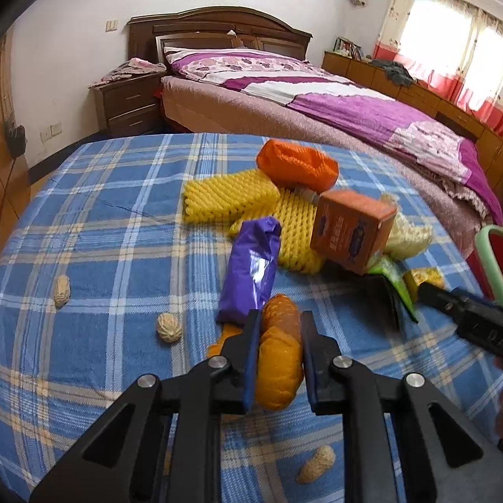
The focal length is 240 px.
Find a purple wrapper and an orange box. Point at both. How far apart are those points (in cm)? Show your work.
Purple wrapper: at (252, 262), depth ≈ 15.2 cm
Orange box: at (354, 224), depth ≈ 15.1 cm
Gap in the image plane ≈ 7.1 cm
Depth gap = 15.2 - 15.1 = 0.1 cm
Distance = sqrt(gap in the image plane^2 + depth gap^2) = sqrt(7.1^2 + 0.1^2) = 7.1 cm
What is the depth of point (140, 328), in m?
0.132
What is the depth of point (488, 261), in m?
0.224
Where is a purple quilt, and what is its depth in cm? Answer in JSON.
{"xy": [397, 128], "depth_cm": 67.9}
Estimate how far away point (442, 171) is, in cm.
59.2
